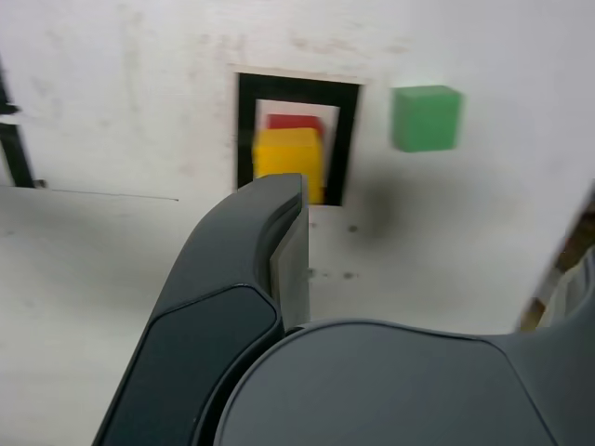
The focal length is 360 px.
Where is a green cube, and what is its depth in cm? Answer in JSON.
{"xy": [424, 111], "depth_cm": 25.3}
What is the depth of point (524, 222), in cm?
33.7
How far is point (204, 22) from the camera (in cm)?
25.5
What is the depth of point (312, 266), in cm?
35.9
